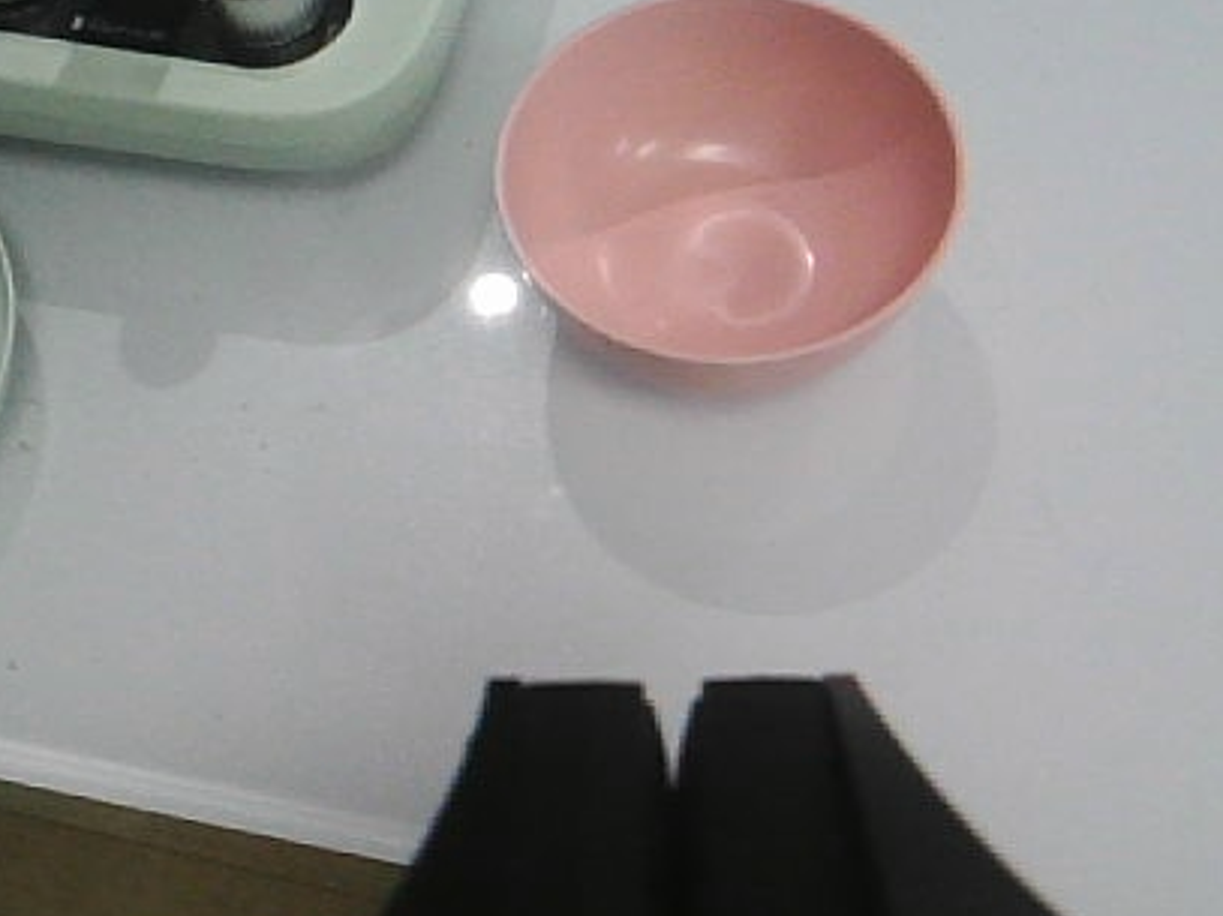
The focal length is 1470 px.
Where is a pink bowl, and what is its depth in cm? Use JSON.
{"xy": [731, 163], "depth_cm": 47.5}
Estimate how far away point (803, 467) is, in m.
0.440
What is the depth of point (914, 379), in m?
0.453
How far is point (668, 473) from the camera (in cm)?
44.1
